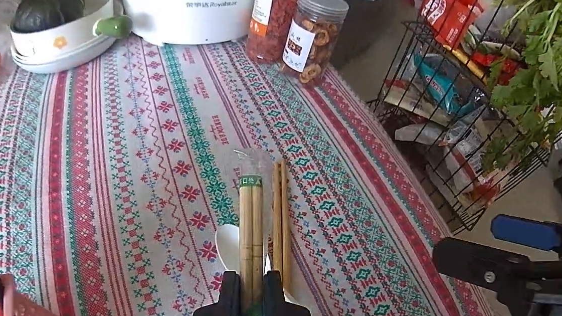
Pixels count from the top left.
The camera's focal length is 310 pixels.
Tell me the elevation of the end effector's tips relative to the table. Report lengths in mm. 104
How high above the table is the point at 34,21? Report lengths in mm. 86
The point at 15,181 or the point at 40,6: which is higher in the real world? point at 40,6
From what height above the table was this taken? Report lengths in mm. 232
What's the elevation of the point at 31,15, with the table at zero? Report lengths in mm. 94
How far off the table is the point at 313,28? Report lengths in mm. 87
